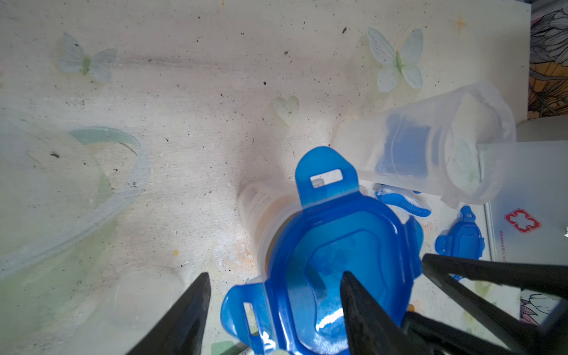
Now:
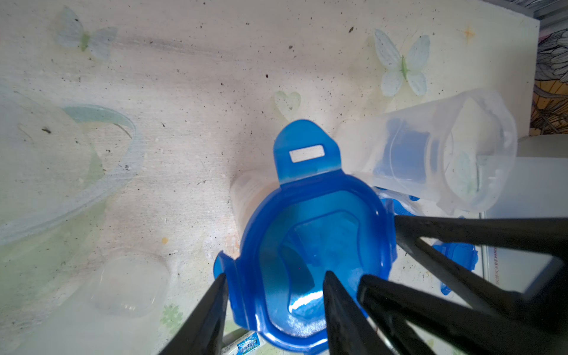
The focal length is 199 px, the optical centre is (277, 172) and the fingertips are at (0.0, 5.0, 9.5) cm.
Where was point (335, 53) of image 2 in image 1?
[330, 54]
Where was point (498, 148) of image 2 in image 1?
[497, 136]
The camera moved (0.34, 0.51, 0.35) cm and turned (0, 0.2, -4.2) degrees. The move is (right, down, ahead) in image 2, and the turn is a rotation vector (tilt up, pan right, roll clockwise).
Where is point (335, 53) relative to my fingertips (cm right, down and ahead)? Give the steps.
In image 1: (330, 54)
Lens distortion: small
Corrected for the turn = (330, 54) rotated by (0, -0.2, 4.2) degrees = (338, 58)
Parallax in y = 58 - 53 = 5 px, too small to triangulate
Estimated depth ≈ 25.4 cm
Right of the camera ≈ 7.3 cm
Down from the camera ≈ -14.2 cm
From the fingertips = (right, down, depth) - fingertips = (7.3, -14.2, 25.4) - (0.0, 5.0, 9.5) = (7.3, -19.2, 15.9) cm
Between the fingers? no
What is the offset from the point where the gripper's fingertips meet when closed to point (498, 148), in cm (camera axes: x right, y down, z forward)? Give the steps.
In image 1: (497, 136)
Lens distortion: small
Corrected for the turn = (497, 136) rotated by (0, -0.2, 4.2) degrees = (497, 152)
Parallax in y = 152 - 148 = 4 px, too small to triangulate
Estimated depth ≈ 15.3 cm
Right of the camera = (x - centre x) * depth / focal length = (498 - 277) * 15.3 / 199 = 17.0 cm
Down from the camera = (y - centre y) * depth / focal length = (148 - 172) * 15.3 / 199 = -1.8 cm
From the fingertips = (right, down, depth) - fingertips = (17.0, -1.8, 15.3) - (0.0, 5.0, 9.5) = (17.0, -6.8, 5.8) cm
Between the fingers? no
